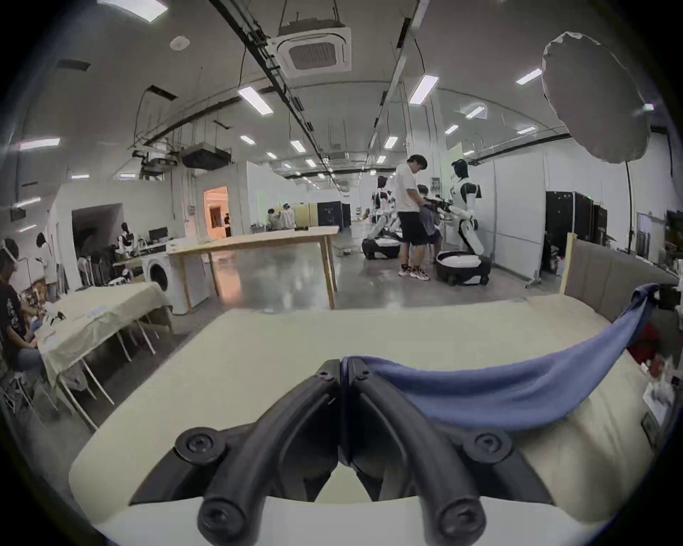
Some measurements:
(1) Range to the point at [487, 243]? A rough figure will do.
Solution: Depth: 287 centimetres.
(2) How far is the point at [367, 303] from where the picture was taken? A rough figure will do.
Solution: Around 200 centimetres.
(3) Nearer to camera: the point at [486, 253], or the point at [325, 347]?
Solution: Looks like the point at [325, 347].
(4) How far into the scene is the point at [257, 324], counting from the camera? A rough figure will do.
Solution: Depth: 81 centimetres.
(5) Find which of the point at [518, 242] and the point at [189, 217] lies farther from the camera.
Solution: The point at [189, 217], I'd say.
